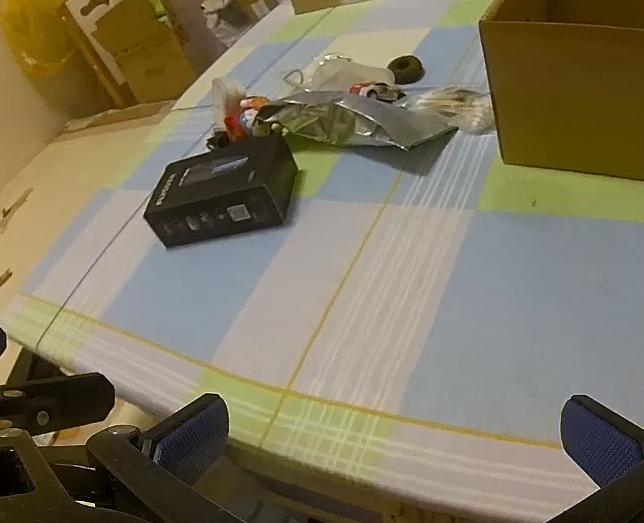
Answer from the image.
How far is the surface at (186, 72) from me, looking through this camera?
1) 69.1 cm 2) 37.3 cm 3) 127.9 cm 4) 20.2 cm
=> 3
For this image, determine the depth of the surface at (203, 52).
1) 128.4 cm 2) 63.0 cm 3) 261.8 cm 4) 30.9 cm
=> 1
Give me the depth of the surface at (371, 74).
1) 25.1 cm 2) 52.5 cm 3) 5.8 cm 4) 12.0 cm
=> 2
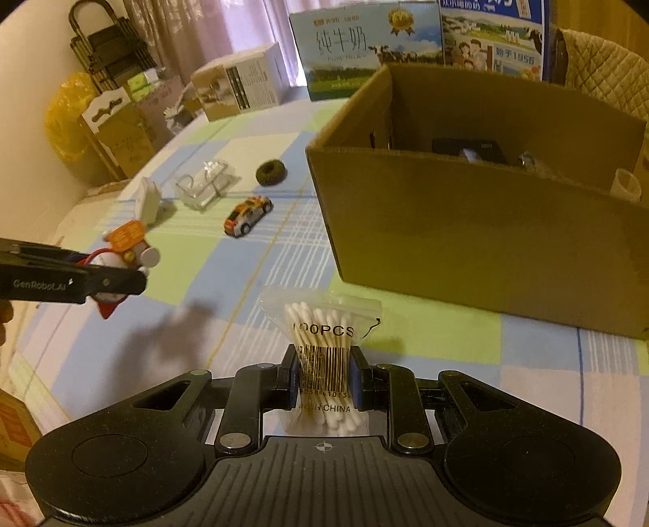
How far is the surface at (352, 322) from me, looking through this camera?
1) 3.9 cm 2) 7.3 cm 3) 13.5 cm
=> 3
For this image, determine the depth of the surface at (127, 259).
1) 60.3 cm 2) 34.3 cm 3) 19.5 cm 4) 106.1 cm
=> 3
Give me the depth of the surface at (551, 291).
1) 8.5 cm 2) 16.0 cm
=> 2
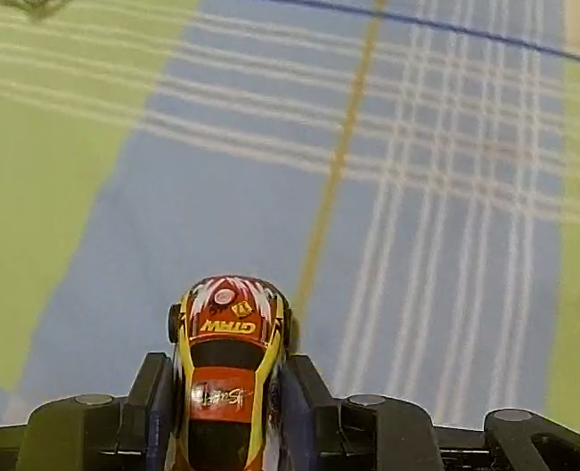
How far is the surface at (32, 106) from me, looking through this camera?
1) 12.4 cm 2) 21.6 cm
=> 2
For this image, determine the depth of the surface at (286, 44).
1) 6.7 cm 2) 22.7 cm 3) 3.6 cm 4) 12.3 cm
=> 2
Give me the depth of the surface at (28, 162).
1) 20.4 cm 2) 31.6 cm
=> 1
